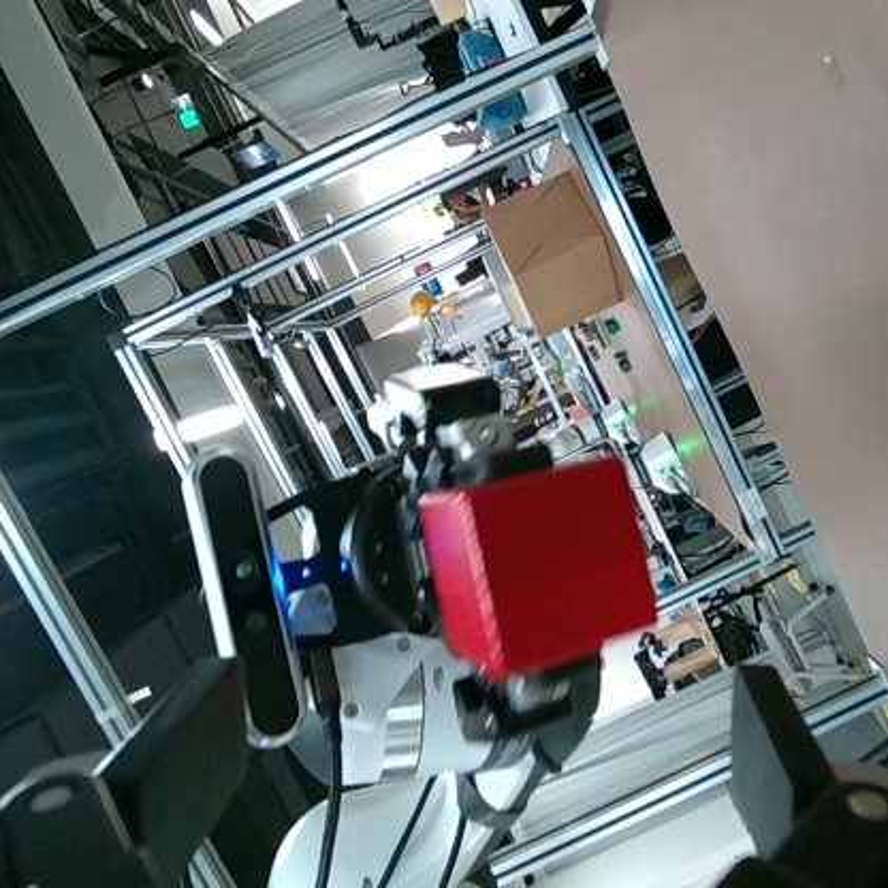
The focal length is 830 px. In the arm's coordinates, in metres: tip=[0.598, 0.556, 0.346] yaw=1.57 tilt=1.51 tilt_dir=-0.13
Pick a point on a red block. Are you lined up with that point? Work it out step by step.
Red block: pixel (536, 556)
Where the gripper would land if lowered vertically: right of the image
Gap right in the image ~ -0.014 m
Gap up in the image ~ -0.026 m
Image right, in the arm's axes = (cos(yaw), sin(yaw)) = (cos(1.57), sin(1.57)) = (0.001, 1.000)
Image up, in the arm's axes = (-sin(yaw), cos(yaw)) = (-1.000, 0.001)
Move = gap right * image right + gap up * image up = -0.014 * (0.001, 1.000) + (-0.026) * (-1.000, 0.001) = (0.026, -0.014) m
New position = tip + move = (0.598, 0.556) + (0.026, -0.014) = (0.624, 0.542) m
Distance to move = sqrt(0.026**2 + (-0.014)**2) = 0.030 m
Lined up (within 0.02 m)? 0.030 >= 0.02, so no
